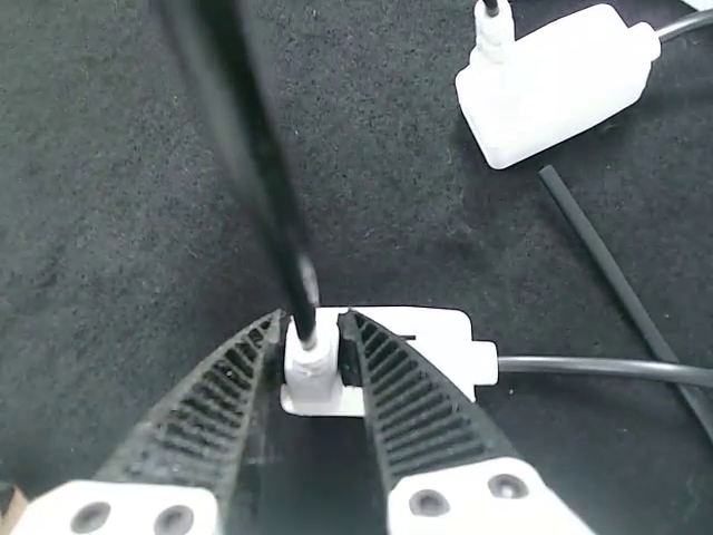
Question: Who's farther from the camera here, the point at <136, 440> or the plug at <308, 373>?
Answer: That would be the plug at <308, 373>.

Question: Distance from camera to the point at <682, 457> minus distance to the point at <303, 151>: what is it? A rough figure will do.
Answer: Close to -4 cm.

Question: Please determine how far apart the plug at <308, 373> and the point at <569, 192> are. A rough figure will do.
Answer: 10 cm

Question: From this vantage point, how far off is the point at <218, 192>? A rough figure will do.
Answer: Close to 17 cm.

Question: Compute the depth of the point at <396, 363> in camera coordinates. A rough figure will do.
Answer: I'd estimate 11 cm.

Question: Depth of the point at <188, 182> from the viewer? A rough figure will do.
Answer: That's 18 cm.

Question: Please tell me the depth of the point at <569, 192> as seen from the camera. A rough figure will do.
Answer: Estimated at 16 cm.

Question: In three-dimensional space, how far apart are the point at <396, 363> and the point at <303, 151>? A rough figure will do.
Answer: 9 cm or so.

